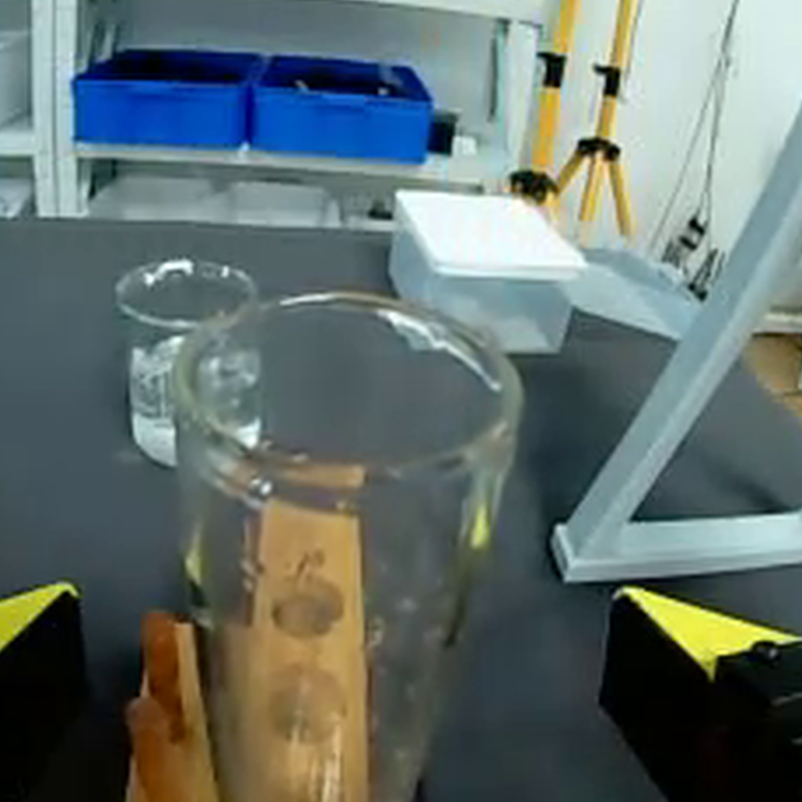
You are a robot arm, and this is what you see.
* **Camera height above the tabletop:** 23.1cm
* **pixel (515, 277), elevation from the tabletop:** 5.3cm
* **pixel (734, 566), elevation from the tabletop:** 0.0cm
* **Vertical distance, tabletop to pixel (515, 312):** 2.8cm
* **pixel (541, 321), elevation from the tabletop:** 2.2cm
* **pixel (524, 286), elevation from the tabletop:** 4.6cm
